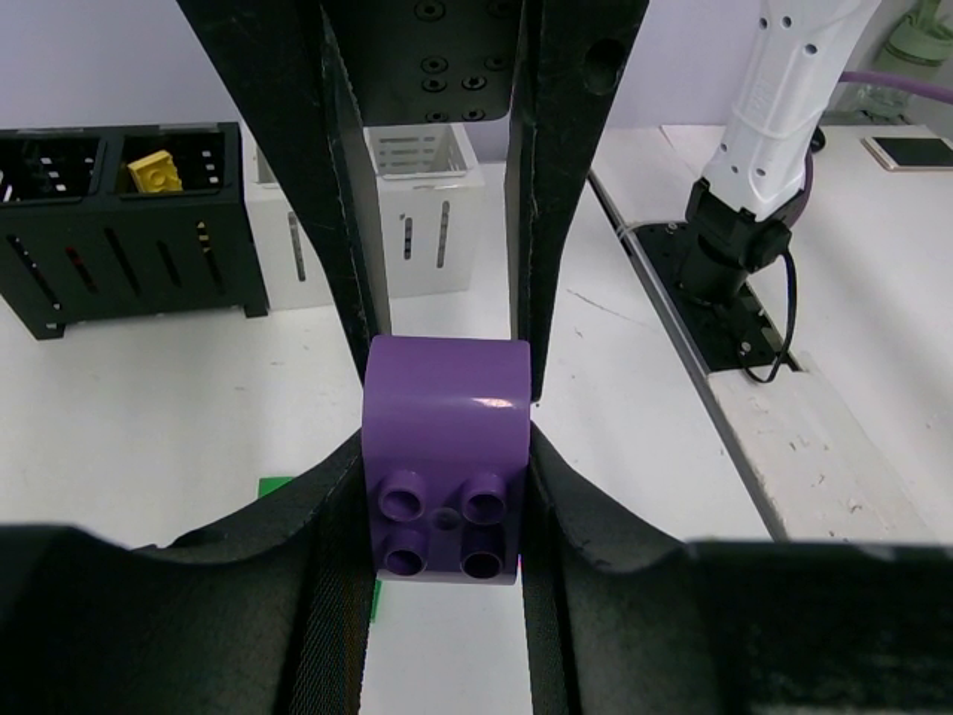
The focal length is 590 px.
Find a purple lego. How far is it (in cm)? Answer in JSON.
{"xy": [447, 432], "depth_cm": 10.9}
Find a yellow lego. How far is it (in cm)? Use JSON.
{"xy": [154, 172], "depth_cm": 46.3}
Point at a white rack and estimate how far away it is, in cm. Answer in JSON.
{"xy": [426, 192], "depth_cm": 46.7}
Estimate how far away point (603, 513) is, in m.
0.087
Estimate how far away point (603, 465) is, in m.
0.480
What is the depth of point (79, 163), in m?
0.467
